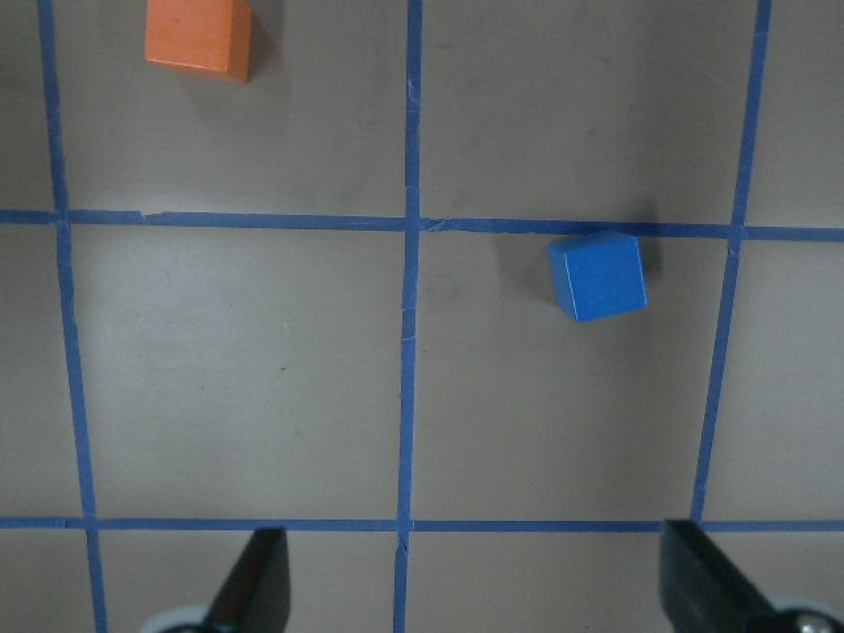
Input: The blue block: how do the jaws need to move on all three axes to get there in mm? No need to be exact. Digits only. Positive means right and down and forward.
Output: (+99, -61, +246)
